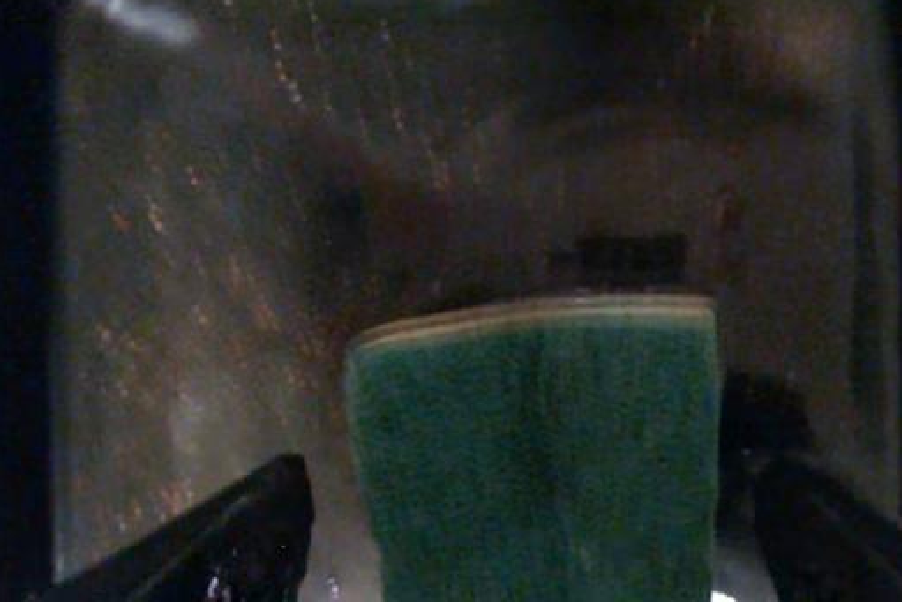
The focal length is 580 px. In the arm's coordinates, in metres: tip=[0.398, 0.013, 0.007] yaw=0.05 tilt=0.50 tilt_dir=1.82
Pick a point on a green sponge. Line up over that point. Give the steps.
Green sponge: at (535, 405)
Where the gripper would land: (529, 487)
Error right in the image ≈ 0.001 m
Error up in the image ≈ 0.014 m
Image right, in the arm's axes = (cos(yaw), sin(yaw)) = (cos(0.05), sin(0.05)) = (0.999, 0.050)
Image up, in the arm's axes = (-sin(yaw), cos(yaw)) = (-0.050, 0.999)
Move = error right * image right + error up * image up = 0.001 * (0.999, 0.050) + 0.014 * (-0.050, 0.999) = (0.000, 0.014) m
New position = tip + move = (0.398, 0.013) + (0.000, 0.014) = (0.398, 0.027) m
Length of the move = sqrt(0.000^2 + 0.014^2) = 0.014 m
Lined up before moving (within 0.02 m)? 0.014 < 0.02, so yes
